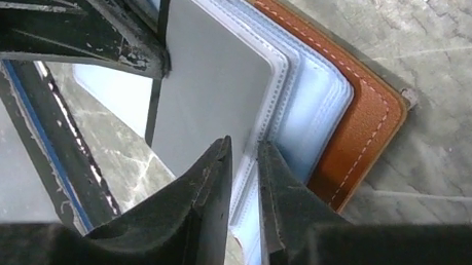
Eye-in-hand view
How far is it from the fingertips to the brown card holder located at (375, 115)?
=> roughly 4.8 cm
